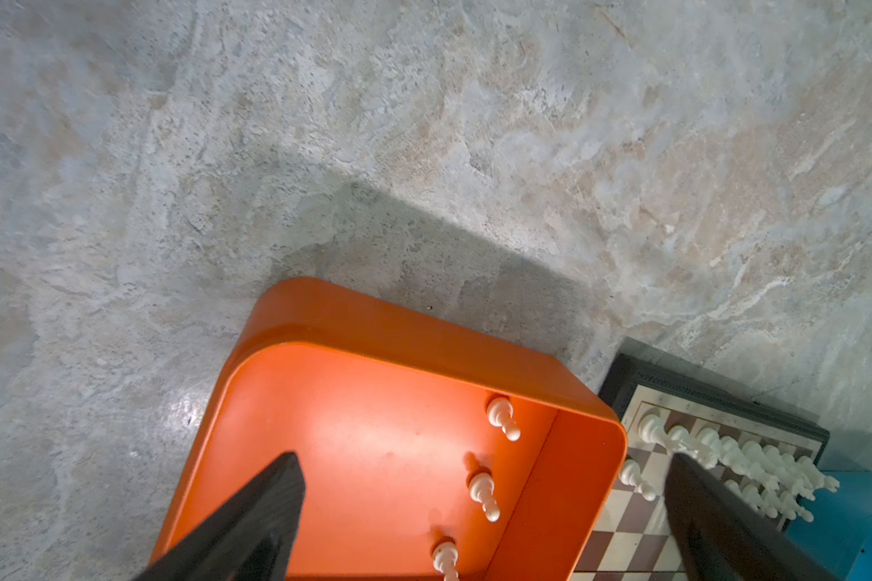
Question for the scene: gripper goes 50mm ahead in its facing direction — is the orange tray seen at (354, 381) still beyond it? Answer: Yes.
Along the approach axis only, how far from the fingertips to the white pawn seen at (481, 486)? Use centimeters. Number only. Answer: 8.4
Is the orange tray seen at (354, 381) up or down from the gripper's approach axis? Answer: down
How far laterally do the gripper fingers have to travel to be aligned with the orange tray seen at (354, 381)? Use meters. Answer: 0.063 left
